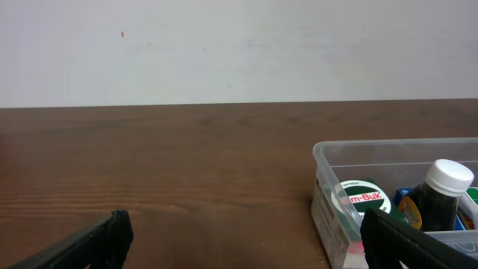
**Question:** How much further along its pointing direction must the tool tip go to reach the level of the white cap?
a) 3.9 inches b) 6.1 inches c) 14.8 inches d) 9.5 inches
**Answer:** a

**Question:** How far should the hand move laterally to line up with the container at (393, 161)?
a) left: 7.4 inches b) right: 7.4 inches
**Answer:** b

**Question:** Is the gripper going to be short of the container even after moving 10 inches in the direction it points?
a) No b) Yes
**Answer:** a

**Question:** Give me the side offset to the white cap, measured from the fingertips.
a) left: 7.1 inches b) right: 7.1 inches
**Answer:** b

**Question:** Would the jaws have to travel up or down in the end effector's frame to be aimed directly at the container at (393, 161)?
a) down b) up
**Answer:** a

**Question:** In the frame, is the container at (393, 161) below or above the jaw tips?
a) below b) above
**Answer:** b

